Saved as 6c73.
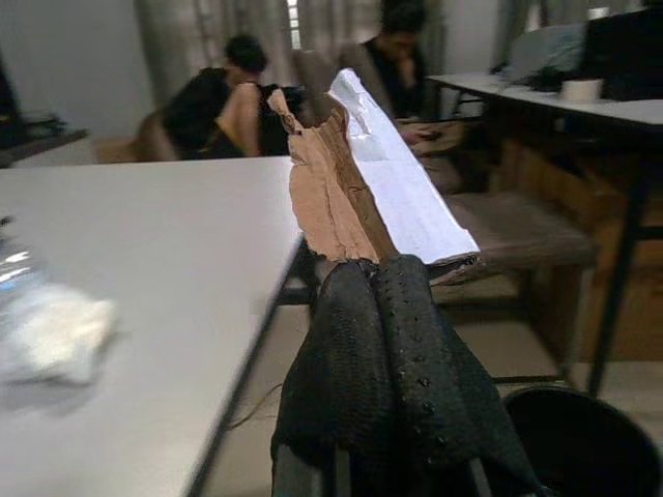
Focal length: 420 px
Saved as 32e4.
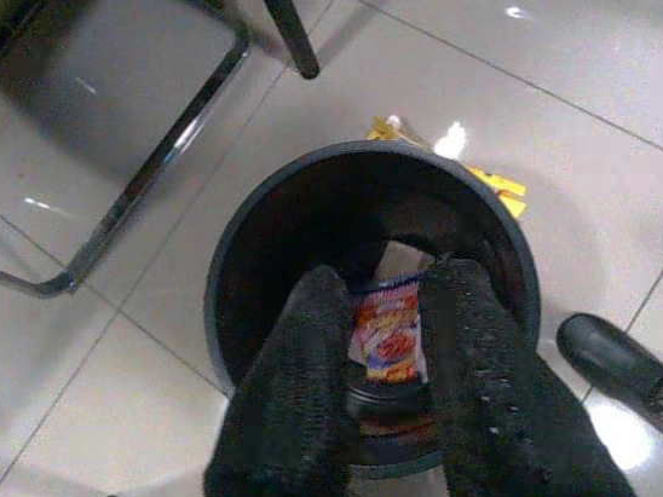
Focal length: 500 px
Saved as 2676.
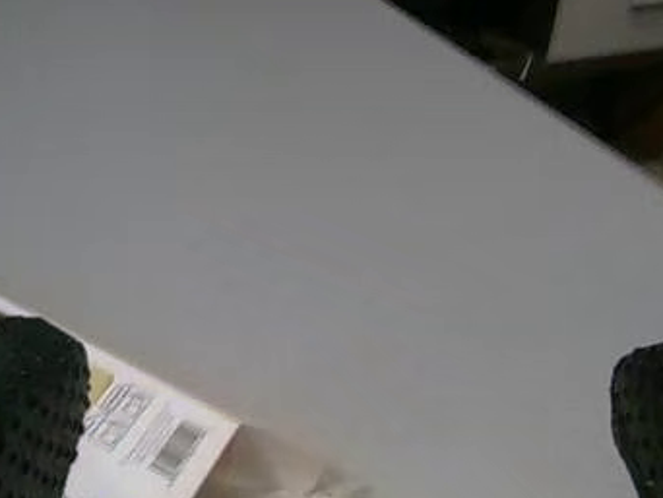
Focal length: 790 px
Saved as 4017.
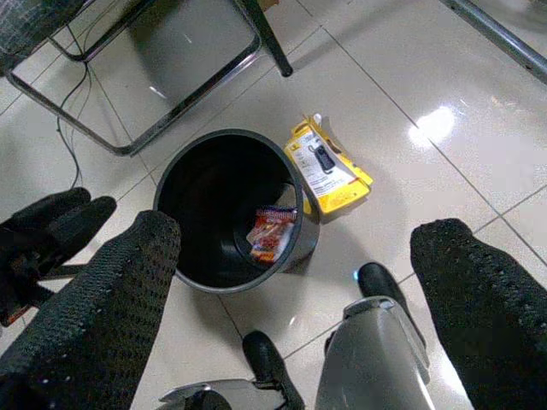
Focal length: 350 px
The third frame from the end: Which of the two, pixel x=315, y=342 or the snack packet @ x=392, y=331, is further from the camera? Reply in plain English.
Between pixel x=315, y=342 and the snack packet @ x=392, y=331, the more distant from the lens is the snack packet @ x=392, y=331.
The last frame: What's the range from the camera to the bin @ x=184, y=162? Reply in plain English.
The bin @ x=184, y=162 is at a depth of 54.2 centimetres.
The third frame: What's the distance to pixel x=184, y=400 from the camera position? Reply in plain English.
Measured from the camera, pixel x=184, y=400 is 20.2 centimetres away.
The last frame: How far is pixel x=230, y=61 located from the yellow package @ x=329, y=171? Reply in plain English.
The direct distance between pixel x=230, y=61 and the yellow package @ x=329, y=171 works out to 37.4 centimetres.
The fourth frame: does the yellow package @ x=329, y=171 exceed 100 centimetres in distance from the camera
no
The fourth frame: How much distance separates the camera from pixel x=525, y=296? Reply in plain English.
The distance from the camera to pixel x=525, y=296 is 6.1 centimetres.
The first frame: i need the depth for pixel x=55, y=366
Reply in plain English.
The distance between the camera and pixel x=55, y=366 comes out to 23.7 centimetres.
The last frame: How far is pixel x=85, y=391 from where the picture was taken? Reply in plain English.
The range from the camera to pixel x=85, y=391 is 5.7 centimetres.
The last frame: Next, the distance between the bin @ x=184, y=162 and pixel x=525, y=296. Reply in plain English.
The direct distance between the bin @ x=184, y=162 and pixel x=525, y=296 works out to 52.1 centimetres.
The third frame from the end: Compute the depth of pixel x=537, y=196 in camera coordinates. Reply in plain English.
From where the picture was taken, pixel x=537, y=196 is about 59.0 centimetres away.
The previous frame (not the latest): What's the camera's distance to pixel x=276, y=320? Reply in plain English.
The camera is separated from pixel x=276, y=320 by 28.8 centimetres.
